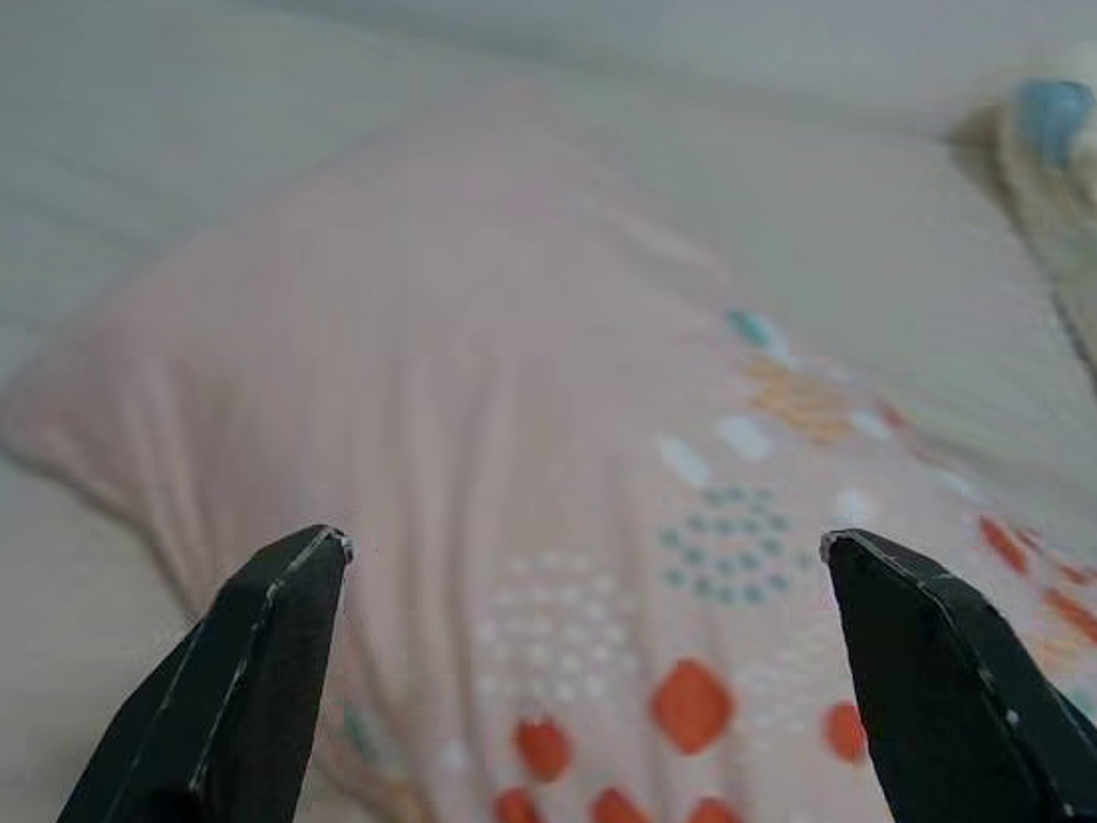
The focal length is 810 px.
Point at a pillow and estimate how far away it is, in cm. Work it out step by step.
Position in the image: (452, 352)
Opposite edges: (380, 806), (819, 360)
Size in pixels = sqrt((819 - 380)^2 + (806 - 360)^2) = 626 px
Real size ≈ 28.3 cm
Distance = focal length * real size / size in pixels = 810 * 28.3 / 626 = 36.6 cm
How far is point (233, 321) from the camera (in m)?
0.36
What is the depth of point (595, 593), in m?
0.30
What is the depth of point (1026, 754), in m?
0.07
